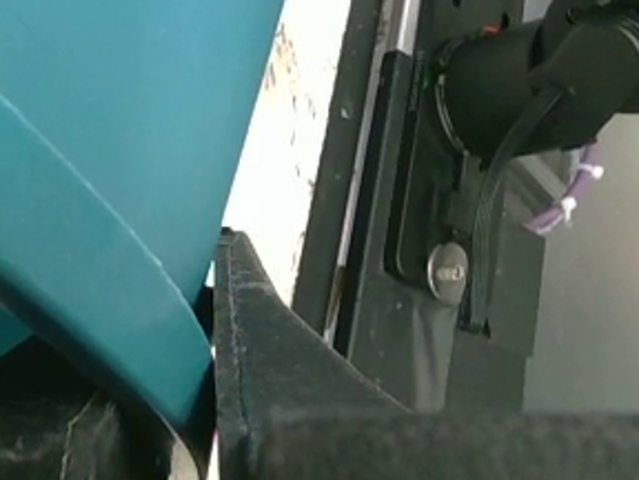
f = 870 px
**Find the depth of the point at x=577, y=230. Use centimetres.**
52.1cm

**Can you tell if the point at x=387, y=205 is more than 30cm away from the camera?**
Yes

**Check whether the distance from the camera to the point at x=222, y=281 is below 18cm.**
Yes

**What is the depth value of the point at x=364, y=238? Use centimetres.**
40.6cm

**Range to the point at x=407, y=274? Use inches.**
16.2in

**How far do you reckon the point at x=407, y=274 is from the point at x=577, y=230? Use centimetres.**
15.6cm

